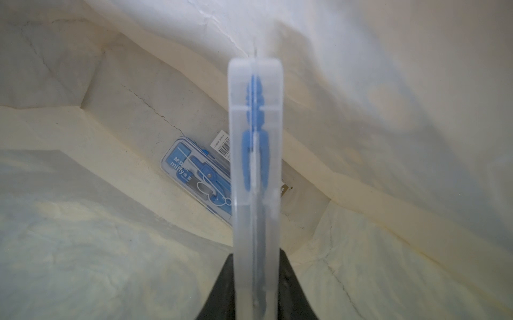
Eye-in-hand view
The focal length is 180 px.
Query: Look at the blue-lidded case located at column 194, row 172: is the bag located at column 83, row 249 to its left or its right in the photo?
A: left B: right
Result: A: left
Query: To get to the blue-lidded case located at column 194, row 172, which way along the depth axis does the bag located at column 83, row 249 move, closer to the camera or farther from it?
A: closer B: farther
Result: B: farther
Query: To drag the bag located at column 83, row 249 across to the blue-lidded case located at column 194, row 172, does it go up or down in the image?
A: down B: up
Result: B: up
